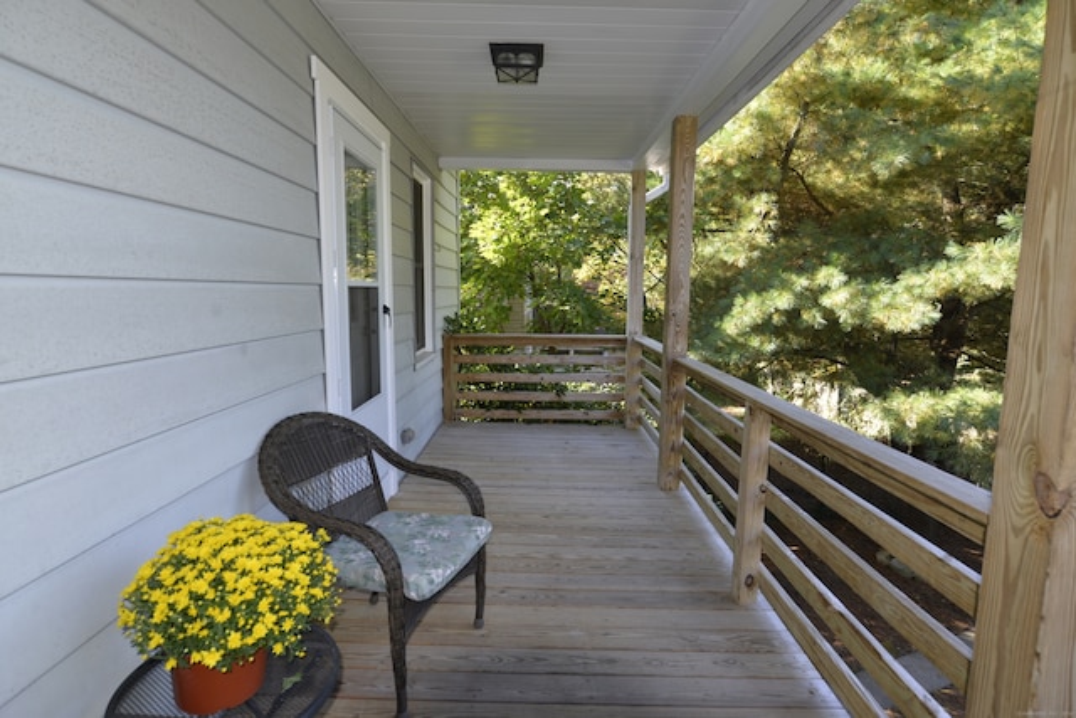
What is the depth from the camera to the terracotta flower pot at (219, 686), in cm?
109.7
